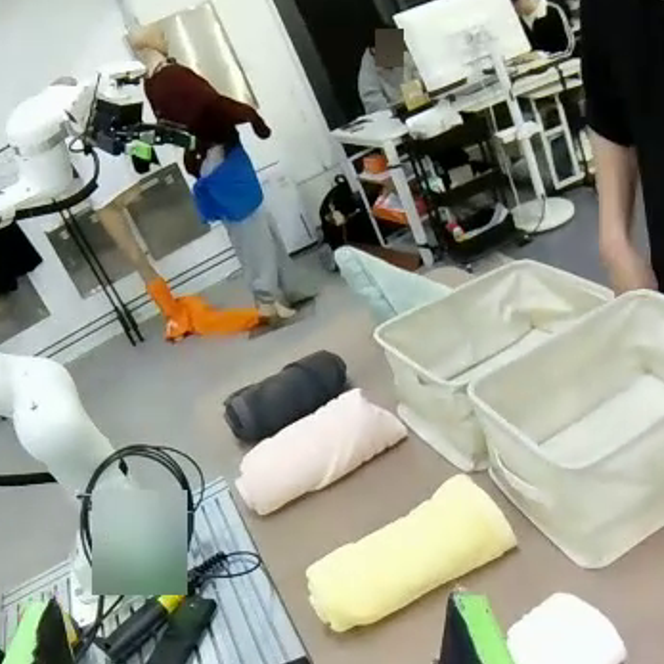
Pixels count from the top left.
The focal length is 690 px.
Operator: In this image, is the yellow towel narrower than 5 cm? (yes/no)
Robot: no
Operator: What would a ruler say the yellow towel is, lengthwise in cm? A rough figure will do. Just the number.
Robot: 22
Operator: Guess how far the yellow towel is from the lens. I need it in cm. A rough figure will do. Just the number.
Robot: 69
